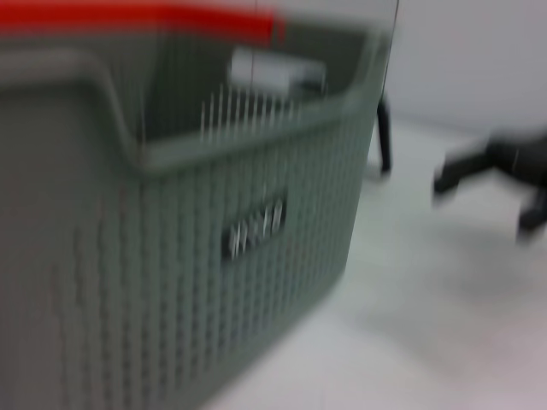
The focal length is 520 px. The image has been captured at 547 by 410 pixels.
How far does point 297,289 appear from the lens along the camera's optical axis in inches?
14.36

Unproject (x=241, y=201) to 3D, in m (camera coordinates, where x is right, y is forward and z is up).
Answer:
(-0.014, 0.275, 0.004)

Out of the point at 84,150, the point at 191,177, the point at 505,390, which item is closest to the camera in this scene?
the point at 84,150

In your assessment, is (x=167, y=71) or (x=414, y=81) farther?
(x=414, y=81)

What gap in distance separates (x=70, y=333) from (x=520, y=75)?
861 mm

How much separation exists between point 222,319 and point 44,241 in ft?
0.416

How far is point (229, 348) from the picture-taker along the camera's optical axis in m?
0.313

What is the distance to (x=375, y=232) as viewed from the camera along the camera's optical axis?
1.604ft

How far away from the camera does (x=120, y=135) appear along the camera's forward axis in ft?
0.663

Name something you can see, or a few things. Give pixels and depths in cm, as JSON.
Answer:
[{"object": "bin wall", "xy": [172, 282], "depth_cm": 25.3}]

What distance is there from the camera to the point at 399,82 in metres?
0.969

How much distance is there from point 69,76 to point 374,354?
0.254m

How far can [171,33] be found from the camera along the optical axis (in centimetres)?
50.6

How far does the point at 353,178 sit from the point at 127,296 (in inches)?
8.42

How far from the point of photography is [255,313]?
32.4 cm

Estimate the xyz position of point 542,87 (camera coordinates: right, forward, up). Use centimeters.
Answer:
(44.6, 85.5, 19.8)

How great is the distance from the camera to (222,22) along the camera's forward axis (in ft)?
1.607

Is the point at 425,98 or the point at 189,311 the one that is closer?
the point at 189,311
